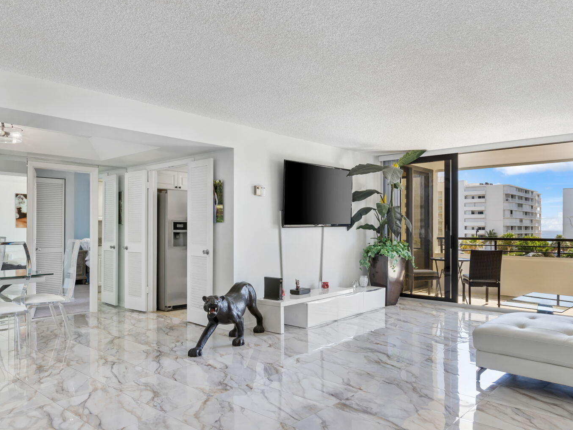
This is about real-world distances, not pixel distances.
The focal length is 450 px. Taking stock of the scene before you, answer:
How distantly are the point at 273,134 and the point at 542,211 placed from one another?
4.97m

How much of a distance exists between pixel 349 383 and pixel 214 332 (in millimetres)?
2108

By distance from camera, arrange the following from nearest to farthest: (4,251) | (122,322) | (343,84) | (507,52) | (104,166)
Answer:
(507,52)
(343,84)
(4,251)
(122,322)
(104,166)

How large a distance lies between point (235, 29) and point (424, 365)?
2.84m

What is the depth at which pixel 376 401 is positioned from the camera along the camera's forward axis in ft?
9.33

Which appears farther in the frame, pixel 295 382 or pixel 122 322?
pixel 122 322

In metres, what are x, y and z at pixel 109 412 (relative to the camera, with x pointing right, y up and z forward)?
(-1.06, -1.19, 2.80)

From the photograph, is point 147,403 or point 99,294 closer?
point 147,403

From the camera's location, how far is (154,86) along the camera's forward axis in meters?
3.79

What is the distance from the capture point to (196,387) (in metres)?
3.19

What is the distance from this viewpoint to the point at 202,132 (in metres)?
4.80

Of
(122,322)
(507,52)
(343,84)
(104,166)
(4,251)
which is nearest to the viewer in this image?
(507,52)

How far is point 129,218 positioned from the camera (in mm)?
6288

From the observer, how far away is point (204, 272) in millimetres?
5376

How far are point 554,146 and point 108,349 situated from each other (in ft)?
21.2

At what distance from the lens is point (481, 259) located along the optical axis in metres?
6.18

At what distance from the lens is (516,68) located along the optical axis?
309cm

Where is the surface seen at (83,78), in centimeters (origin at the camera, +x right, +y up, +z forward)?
(-155, 105, 362)

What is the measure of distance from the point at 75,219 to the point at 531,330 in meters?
5.51

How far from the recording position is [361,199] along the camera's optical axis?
6300 mm

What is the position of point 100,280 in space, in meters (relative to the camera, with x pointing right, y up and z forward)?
(-2.89, -1.02, 7.32)

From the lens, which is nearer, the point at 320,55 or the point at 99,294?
the point at 320,55

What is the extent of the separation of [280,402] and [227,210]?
263 centimetres
